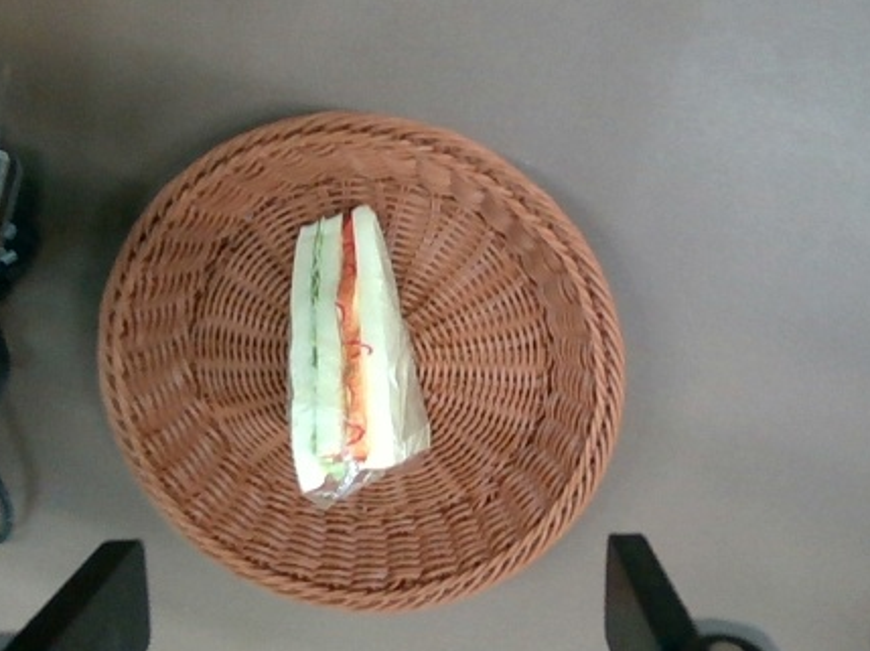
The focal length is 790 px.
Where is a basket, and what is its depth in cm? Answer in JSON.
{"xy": [512, 404], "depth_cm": 48.3}
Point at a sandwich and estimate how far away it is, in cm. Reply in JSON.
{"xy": [353, 351], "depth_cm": 39.5}
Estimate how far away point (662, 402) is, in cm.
49.1
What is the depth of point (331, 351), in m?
0.40
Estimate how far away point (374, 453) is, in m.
0.37
